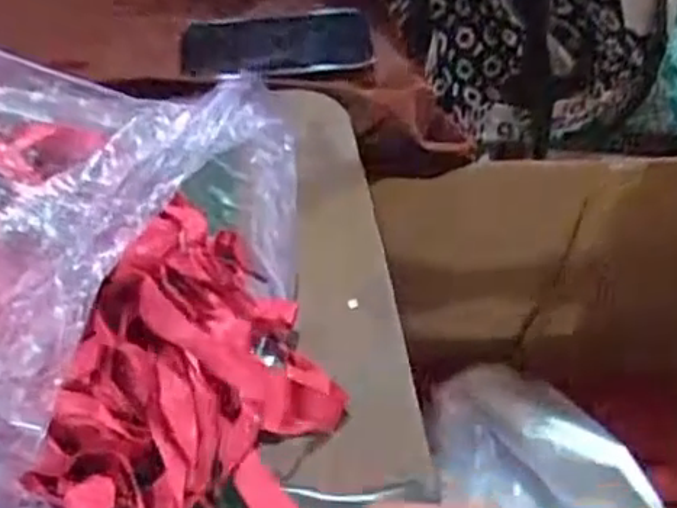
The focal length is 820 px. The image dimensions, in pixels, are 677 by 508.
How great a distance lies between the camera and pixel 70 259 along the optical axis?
38.8 cm

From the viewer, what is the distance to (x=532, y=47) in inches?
34.22

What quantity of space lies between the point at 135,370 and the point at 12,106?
0.164 meters

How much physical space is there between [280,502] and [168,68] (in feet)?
1.505

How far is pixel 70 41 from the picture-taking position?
0.708 metres

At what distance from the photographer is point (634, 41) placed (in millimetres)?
864

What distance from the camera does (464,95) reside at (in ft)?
2.953

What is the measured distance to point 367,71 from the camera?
27.08 inches

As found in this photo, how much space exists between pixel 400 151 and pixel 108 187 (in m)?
0.342

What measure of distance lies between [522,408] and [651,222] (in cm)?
21.8

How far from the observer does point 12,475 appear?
1.259 ft

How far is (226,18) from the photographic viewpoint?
2.382 ft

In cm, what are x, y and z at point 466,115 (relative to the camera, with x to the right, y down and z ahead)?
(13.7, -14.6, 91.7)

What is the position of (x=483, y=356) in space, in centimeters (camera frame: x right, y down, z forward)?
(16.6, 12.1, 94.4)

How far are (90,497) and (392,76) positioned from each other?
0.454 metres

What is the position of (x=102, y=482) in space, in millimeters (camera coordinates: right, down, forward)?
(-119, 116, 396)

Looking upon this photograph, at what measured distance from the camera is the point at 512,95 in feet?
2.971
